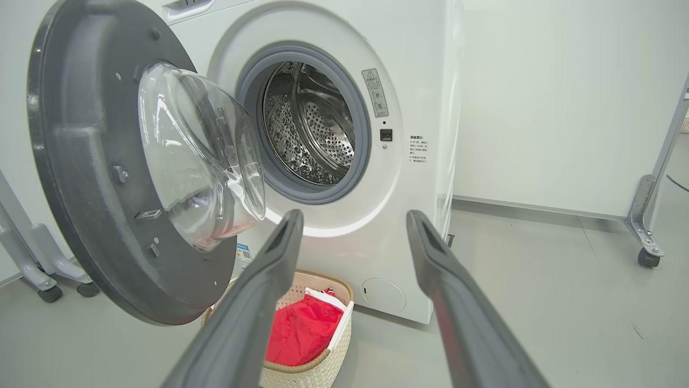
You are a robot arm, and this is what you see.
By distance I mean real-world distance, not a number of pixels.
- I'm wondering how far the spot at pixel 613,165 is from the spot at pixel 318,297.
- Somewhere around 96.0cm.
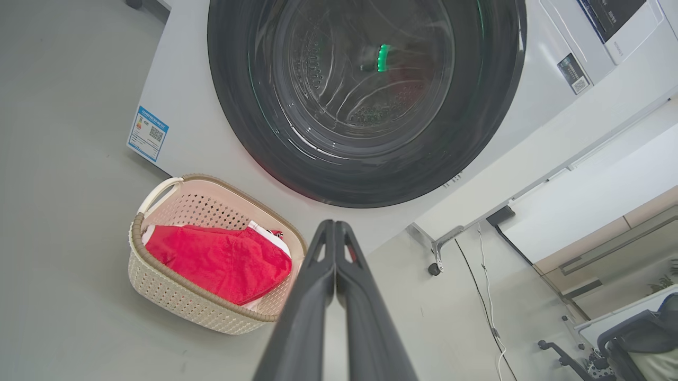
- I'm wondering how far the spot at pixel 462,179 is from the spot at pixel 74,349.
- Somewhere around 65.5cm.
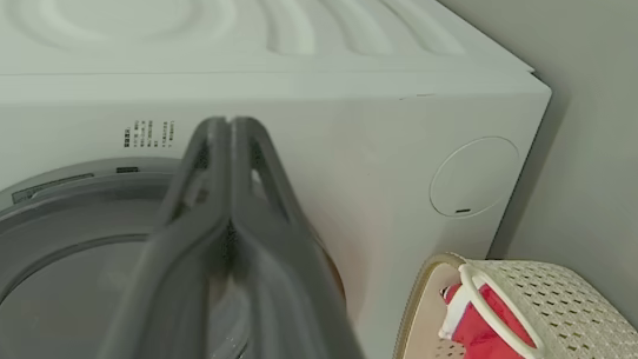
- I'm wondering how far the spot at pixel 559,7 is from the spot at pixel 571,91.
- Somewhere around 9.0cm.
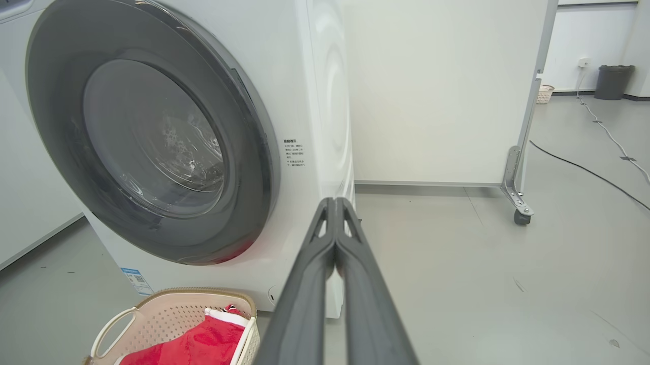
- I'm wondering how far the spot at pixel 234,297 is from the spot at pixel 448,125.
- Somewhere around 84.1cm.
